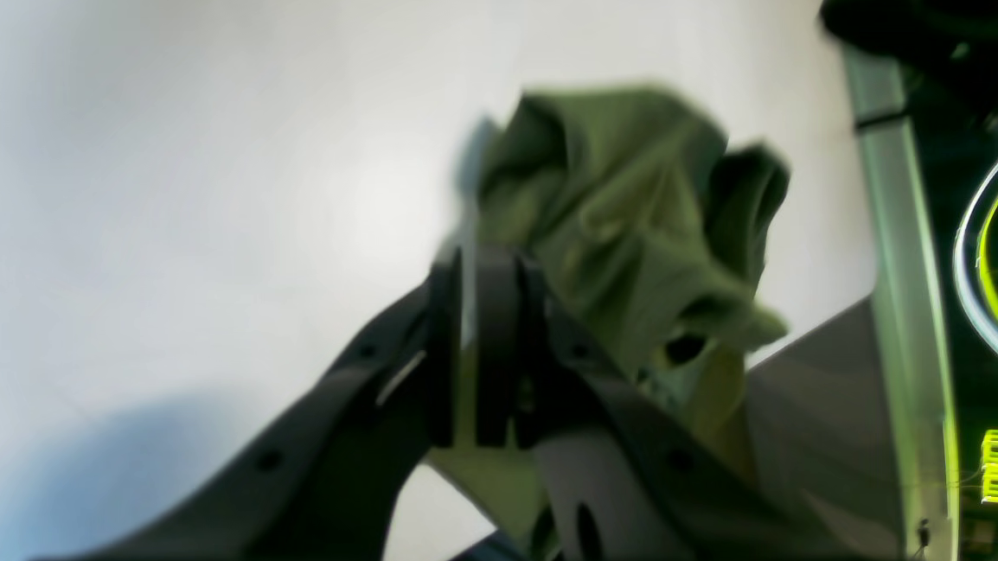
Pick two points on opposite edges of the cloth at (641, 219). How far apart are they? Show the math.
True span ≈ 13.2 cm
Edges: (514, 115), (782, 334)
Apparent span = √((782 − 514)² + (334 − 115)²) = 346 px
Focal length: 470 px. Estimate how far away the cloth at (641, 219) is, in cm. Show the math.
Depth = focal length × true span ÷ apparent span = 470 × 13.2 ÷ 346 = 17.9 cm
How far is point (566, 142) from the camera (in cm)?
19.5
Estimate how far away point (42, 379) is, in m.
0.130
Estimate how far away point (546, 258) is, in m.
0.184
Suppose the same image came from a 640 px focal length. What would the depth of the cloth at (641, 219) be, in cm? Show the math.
Depth = focal length × true span ÷ apparent span = 640 × 13.2 ÷ 346 = 24.4 cm
